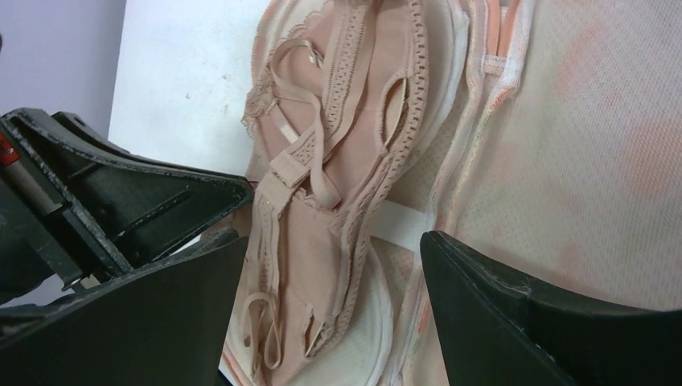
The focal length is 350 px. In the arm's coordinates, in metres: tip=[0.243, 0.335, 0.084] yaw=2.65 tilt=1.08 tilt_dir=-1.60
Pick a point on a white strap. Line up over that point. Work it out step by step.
White strap: pixel (401, 225)
Spot straight below the gripper: (402, 228)
Error right in the image ~ 0.000 m
Error up in the image ~ 0.001 m
Image right, in the arm's axes = (cos(yaw), sin(yaw)) = (cos(2.65), sin(2.65)) = (-0.882, 0.472)
Image up, in the arm's axes = (-sin(yaw), cos(yaw)) = (-0.472, -0.882)
Move = error right * image right + error up * image up = 0.000 * (-0.882, 0.472) + 0.001 * (-0.472, -0.882) = (0.000, -0.001) m
Target = tip + move = (0.243, 0.335) + (0.000, -0.001) = (0.243, 0.334) m
Length of the move = sqrt(0.000**2 + (-0.001)**2) = 0.001 m
Already lined up (within 0.02 m)? 0.001 < 0.02, so yes
